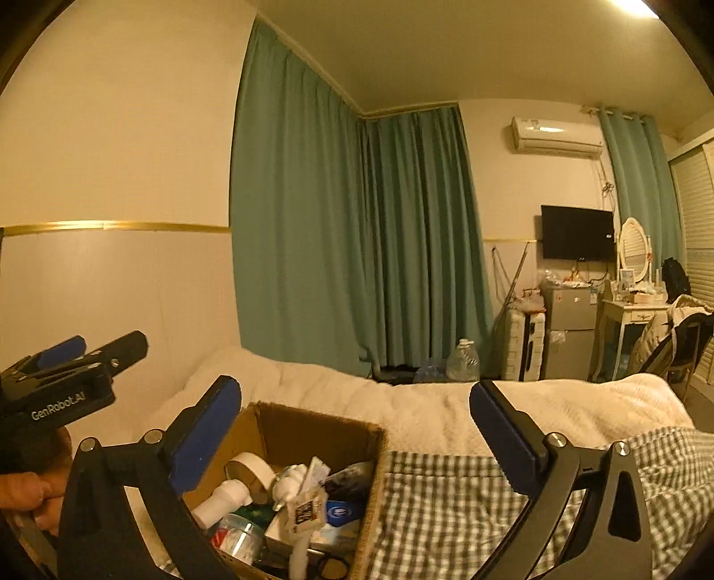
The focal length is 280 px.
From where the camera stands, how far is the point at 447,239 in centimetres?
212.7

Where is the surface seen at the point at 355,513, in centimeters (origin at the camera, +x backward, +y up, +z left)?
(-25.3, -25.2, 0.1)

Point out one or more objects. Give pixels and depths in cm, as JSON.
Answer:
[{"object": "checked cloth", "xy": [446, 504], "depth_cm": 31.8}, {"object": "cream blanket", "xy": [424, 415], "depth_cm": 50.2}]

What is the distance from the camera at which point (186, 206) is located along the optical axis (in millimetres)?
733

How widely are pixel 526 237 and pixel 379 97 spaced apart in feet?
5.612

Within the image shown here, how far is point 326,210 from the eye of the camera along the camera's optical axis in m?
1.603

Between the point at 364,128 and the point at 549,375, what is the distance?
101.12 inches

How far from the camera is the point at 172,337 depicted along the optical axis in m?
0.688

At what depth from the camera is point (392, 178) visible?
2257 mm

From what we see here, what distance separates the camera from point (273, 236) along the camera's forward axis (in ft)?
3.926

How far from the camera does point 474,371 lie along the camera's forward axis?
1.673m

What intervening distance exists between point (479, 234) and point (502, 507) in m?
2.034

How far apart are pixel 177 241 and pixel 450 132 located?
224.3 cm

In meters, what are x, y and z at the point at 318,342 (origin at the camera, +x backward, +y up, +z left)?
(-1.543, -0.244, 0.219)

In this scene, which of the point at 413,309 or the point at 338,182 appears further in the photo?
the point at 413,309

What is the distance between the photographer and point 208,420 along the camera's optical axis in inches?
3.16

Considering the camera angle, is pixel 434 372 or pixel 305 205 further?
pixel 434 372

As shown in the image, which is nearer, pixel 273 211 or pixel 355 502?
pixel 355 502
